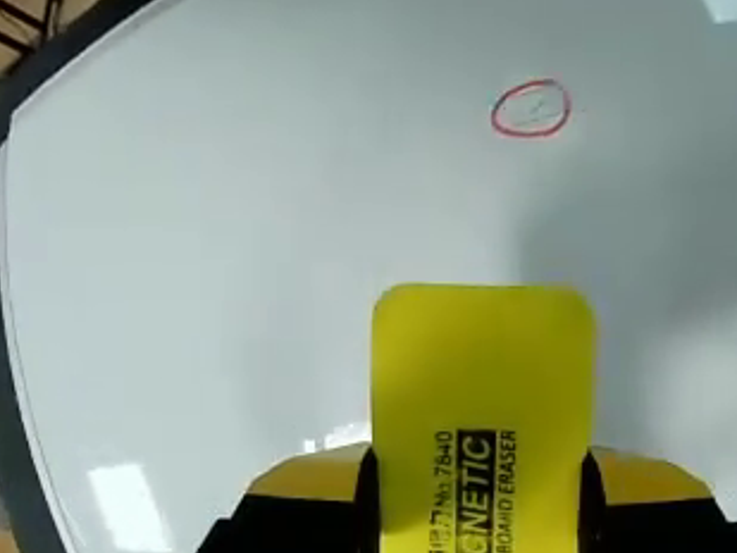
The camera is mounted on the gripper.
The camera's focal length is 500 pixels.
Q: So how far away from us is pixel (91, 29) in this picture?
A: 11.6 in.
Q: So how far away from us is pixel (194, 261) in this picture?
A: 9.4 in.
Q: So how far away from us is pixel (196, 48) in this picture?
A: 9.8 in.
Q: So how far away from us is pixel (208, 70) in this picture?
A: 9.6 in.
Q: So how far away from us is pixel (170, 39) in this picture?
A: 10.2 in.
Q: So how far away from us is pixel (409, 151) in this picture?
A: 7.9 in.
